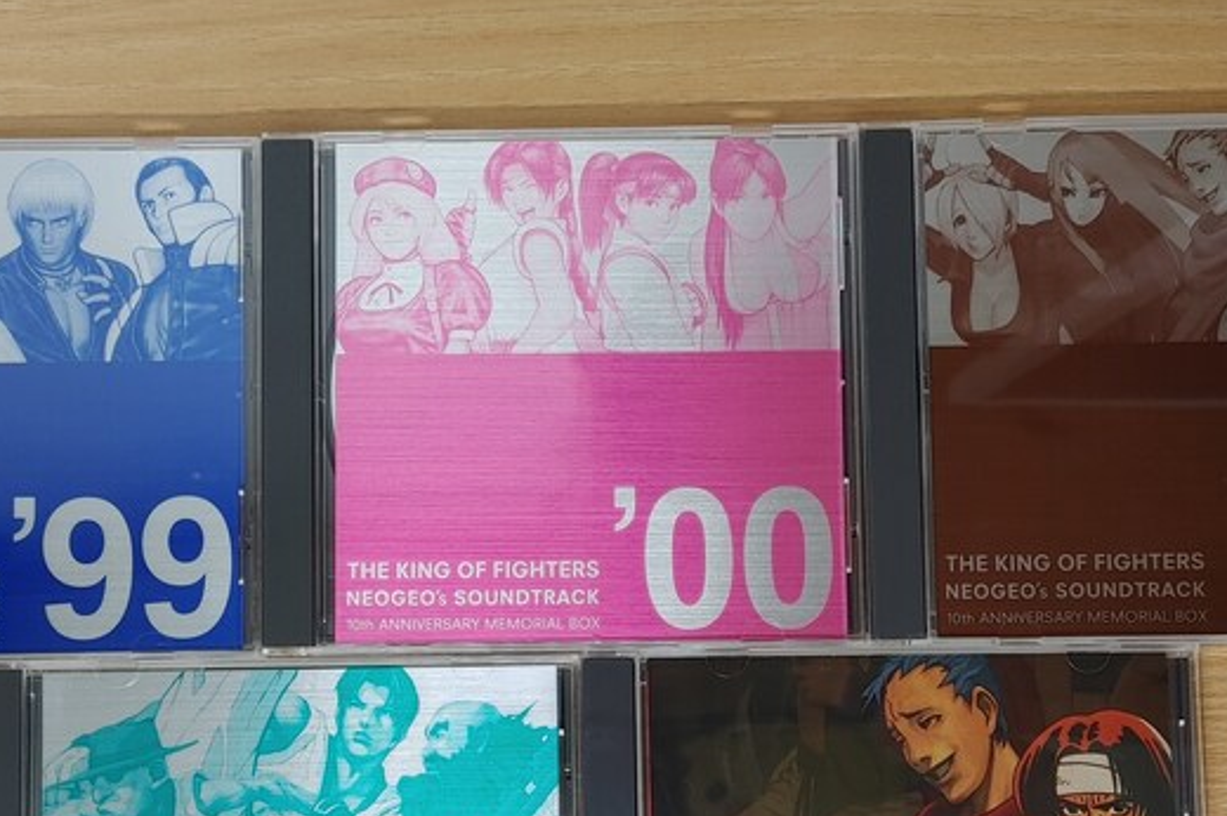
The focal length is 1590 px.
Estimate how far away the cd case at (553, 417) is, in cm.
37.9
